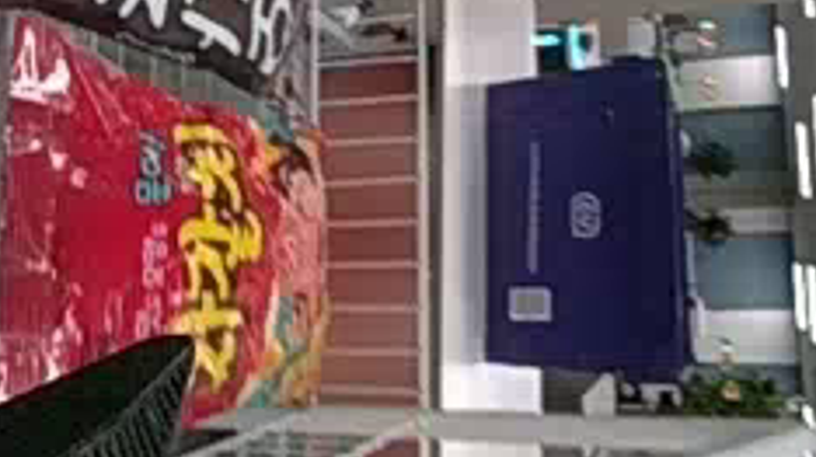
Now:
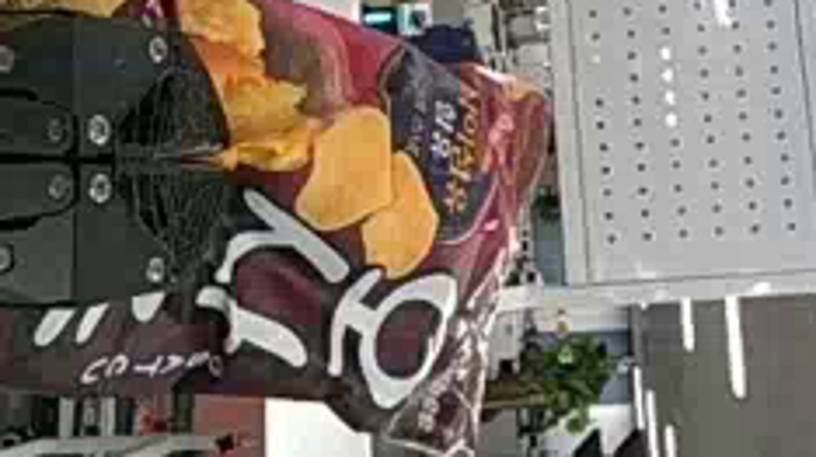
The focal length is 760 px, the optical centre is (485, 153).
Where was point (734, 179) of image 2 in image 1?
out of view
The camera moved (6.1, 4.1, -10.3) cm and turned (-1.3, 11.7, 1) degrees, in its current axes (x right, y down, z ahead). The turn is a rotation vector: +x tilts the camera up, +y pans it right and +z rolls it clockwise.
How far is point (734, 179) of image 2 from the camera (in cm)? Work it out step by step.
In image 1: out of view, so can't triangulate
Depth by eye ≈ 53.4 cm
